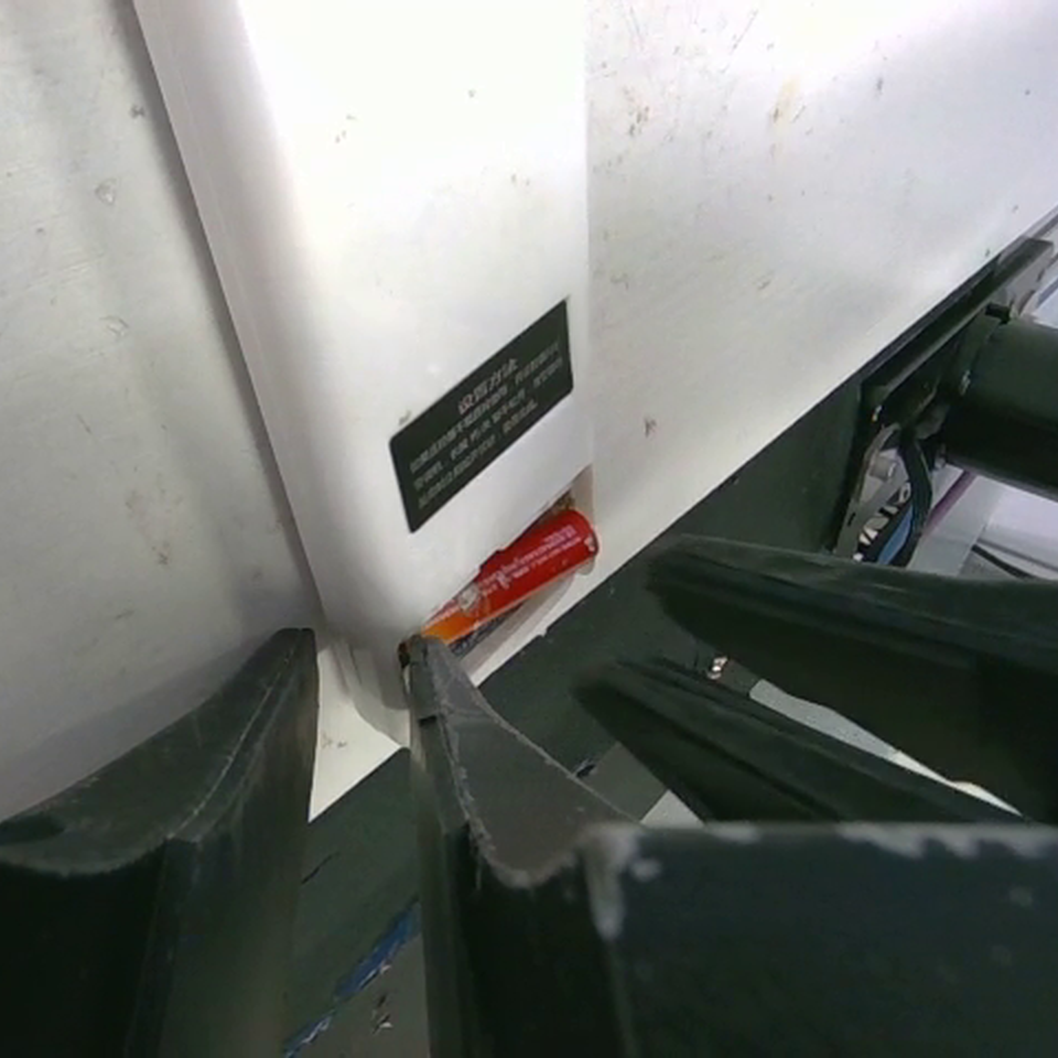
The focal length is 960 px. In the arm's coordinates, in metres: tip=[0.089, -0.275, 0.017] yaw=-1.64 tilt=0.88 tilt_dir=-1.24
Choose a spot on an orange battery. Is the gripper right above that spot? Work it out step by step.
Orange battery: pixel (558, 545)
Where the gripper would land: (360, 649)
Error right in the picture: about 0.035 m
Error up in the picture: about 0.008 m
Picture right, in the arm's axes = (cos(yaw), sin(yaw)) = (cos(-1.64), sin(-1.64)) = (-0.069, -0.998)
Picture up, in the arm's axes = (-sin(yaw), cos(yaw)) = (0.998, -0.069)
Move = error right * picture right + error up * picture up = 0.035 * (-0.069, -0.998) + 0.008 * (0.998, -0.069) = (0.006, -0.035) m
Goal = tip + move = (0.089, -0.275) + (0.006, -0.035) = (0.095, -0.310) m
Distance to move = sqrt(0.006^2 + (-0.035)^2) = 0.036 m
Lined up (within 0.02 m)? 0.036 >= 0.02, so no
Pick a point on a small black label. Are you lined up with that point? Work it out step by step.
Small black label: pixel (505, 395)
Where the gripper would land: (360, 649)
Error right in the picture: about 0.020 m
Error up in the picture: about 0.040 m
Picture right, in the arm's axes = (cos(yaw), sin(yaw)) = (cos(-1.64), sin(-1.64)) = (-0.069, -0.998)
Picture up, in the arm's axes = (-sin(yaw), cos(yaw)) = (0.998, -0.069)
Move = error right * picture right + error up * picture up = 0.020 * (-0.069, -0.998) + 0.040 * (0.998, -0.069) = (0.039, -0.023) m
Goal = tip + move = (0.089, -0.275) + (0.039, -0.023) = (0.128, -0.298) m
Distance to move = sqrt(0.039^2 + (-0.023)^2) = 0.045 m
Lined up (within 0.02 m)? 0.045 >= 0.02, so no
